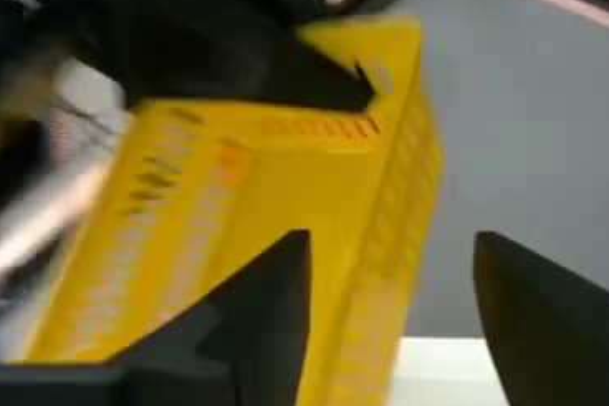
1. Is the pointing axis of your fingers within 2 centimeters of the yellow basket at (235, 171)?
No.
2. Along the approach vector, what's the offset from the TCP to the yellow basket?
About 8 centimeters.
